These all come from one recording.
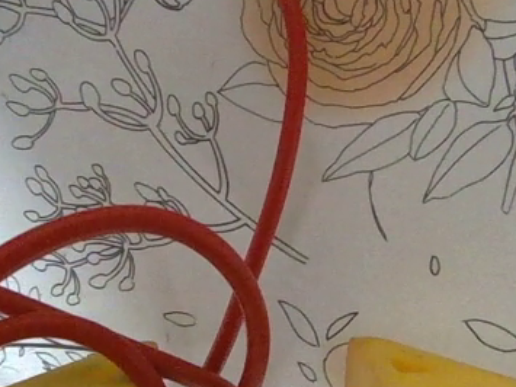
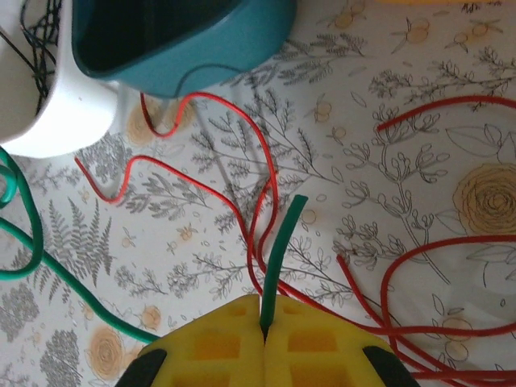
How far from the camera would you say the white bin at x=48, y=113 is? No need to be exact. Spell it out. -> Nine inches
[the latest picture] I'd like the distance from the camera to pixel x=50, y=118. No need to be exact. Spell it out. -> Nine inches
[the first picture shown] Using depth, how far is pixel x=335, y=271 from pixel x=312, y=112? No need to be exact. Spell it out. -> One inch
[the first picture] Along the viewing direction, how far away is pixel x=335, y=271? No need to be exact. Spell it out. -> Four inches
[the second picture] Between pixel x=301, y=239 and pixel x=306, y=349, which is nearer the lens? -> Pixel x=306, y=349
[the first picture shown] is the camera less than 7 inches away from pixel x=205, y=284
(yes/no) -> Yes
